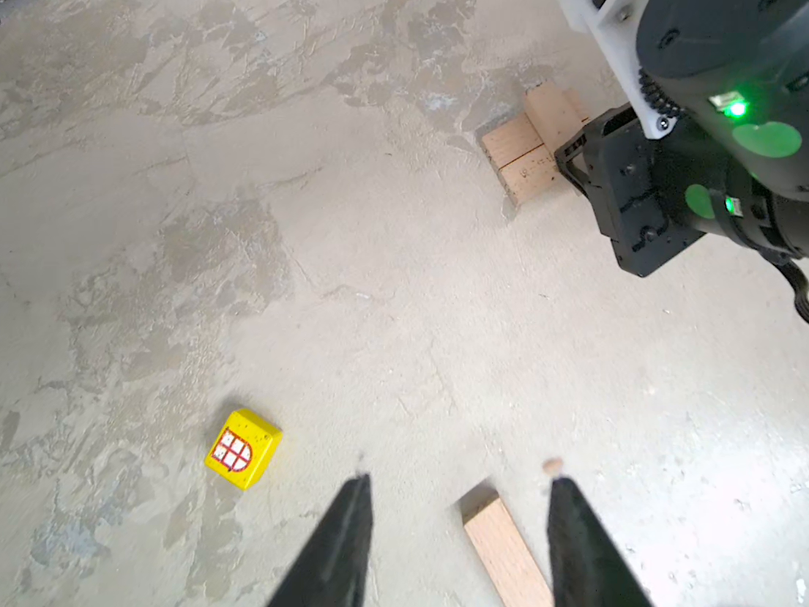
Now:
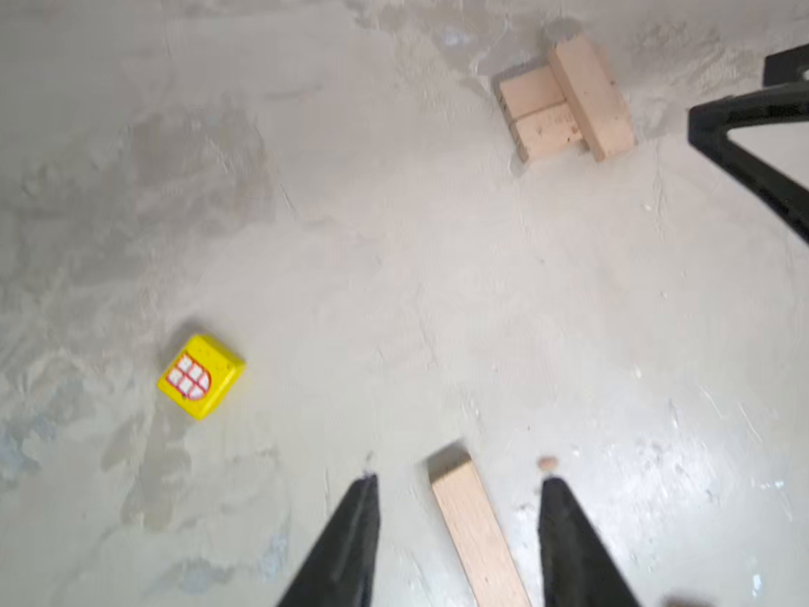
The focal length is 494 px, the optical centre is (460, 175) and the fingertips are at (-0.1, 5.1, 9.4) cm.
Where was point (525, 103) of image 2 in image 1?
[508, 151]
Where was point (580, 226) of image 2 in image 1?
[576, 258]
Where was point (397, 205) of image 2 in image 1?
[402, 264]
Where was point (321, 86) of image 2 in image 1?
[322, 166]
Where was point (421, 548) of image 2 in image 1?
[462, 589]
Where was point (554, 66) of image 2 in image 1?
[529, 112]
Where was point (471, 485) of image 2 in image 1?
[501, 521]
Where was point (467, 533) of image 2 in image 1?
[503, 570]
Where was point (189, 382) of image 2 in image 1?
[233, 456]
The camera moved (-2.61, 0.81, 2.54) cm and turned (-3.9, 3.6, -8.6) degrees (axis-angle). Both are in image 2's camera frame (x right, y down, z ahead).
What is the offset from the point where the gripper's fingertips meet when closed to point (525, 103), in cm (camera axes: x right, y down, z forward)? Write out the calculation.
Same point in image 1: (508, 151)
Lens distortion: small
With the camera's turn undone = (508, 151) rotated by (3.9, -3.6, 8.6) degrees = (483, 123)
Parallax in x = 483 - 525 = -42 px
Pixels from centre = 483 - 460 = 23 px
Depth = (focal length * move right - pixels from centre * move ahead) / parallax = (494 * (-2.61) - 23 * 2.54) / (-42) = (-1289.34 - 58.42) / (-42) = -1347.76 / (-42) = 32.1 cm
Right of the camera: about 4.2 cm
Down from the camera: about -4.4 cm
Offset = (right, down, depth) - fingertips = (4.2, -4.4, 32.1) - (-0.1, 5.1, 9.4) = (4.3, -9.5, 22.7) cm
Is that point where the fingertips would close? no
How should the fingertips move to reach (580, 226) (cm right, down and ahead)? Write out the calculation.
Same point in image 1: (576, 258)
Lens distortion: small
With the camera's turn undone = (576, 258) rotated by (3.9, -3.6, 8.6) degrees = (532, 237)
Parallax in x = 532 - 580 = -48 px
Pixels from centre = 532 - 460 = 72 px
Depth = (focal length * move right - pixels from centre * move ahead) / parallax = (494 * (-2.61) - 72 * 2.54) / (-48) = (-1289.34 - 182.88) / (-48) = -1472.22 / (-48) = 30.7 cm
Right of the camera: about 7.5 cm
Down from the camera: about 3.0 cm
Offset = (right, down, depth) - fingertips = (7.5, 3.0, 30.7) - (-0.1, 5.1, 9.4) = (7.6, -2.1, 21.3) cm
Is that point where the fingertips would close? no
